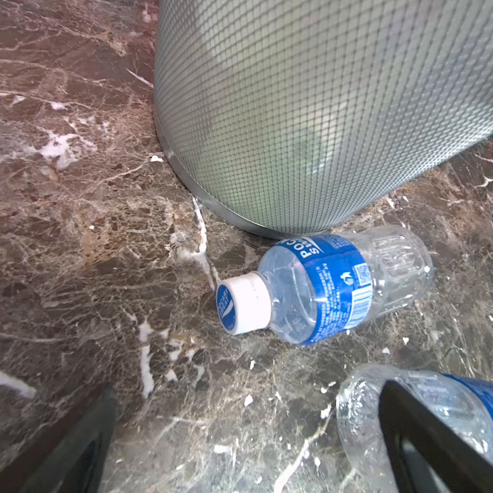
Prompt: Which direction, left or right from the camera's perspective, does the white cap at <243, 300> travel if someone pushes it directly away from the blue-labelled bottle at <325, 283>?
Response: left

Prompt: If the white cap at <243, 300> is handed over to where the blue-labelled bottle at <325, 283> sits, which way does it travel in the image, left or right?
Response: right

Prompt: Is the statement that the white cap at <243, 300> outsizes the blue-labelled bottle at <325, 283> in real life untrue?
Response: yes

Prompt: If both sat the same distance from one lamp, which of the white cap at <243, 300> or the blue-labelled bottle at <325, 283> would cast the larger shadow?
Response: the blue-labelled bottle

